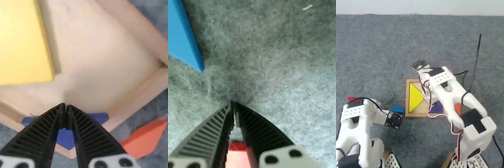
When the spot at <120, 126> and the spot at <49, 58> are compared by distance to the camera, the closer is the spot at <49, 58>.
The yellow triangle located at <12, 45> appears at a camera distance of 0.10 m.
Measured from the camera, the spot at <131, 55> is 0.11 m away.
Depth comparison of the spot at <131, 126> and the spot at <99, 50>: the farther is the spot at <131, 126>.
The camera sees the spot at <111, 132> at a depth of 0.15 m.
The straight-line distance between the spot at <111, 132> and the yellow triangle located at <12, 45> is 0.11 m.
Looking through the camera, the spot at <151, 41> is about 0.10 m away.
